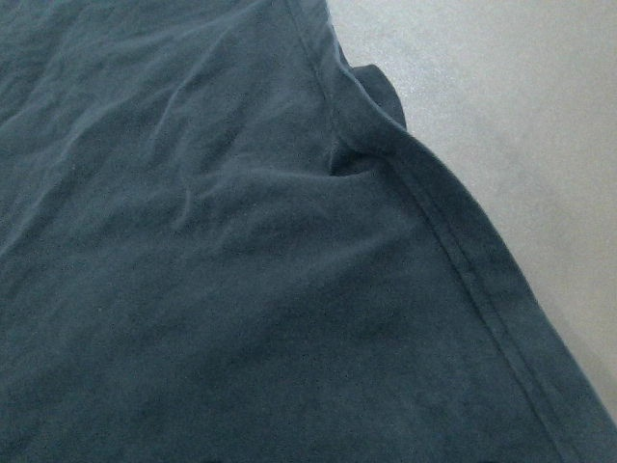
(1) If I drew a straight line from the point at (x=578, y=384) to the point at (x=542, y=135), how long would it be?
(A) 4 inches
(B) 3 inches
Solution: A
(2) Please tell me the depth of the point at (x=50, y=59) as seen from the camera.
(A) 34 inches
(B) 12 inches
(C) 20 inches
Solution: B
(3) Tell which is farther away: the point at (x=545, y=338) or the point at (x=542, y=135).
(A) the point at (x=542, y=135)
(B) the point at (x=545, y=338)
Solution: A
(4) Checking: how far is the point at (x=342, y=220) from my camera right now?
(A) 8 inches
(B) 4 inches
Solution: A
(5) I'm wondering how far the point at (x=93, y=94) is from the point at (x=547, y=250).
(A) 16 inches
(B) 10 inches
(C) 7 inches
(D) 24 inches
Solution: B
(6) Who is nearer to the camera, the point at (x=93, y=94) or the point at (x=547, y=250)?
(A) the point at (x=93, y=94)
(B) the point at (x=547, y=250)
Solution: B
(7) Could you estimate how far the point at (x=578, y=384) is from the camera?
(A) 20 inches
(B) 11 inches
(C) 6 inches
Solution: C
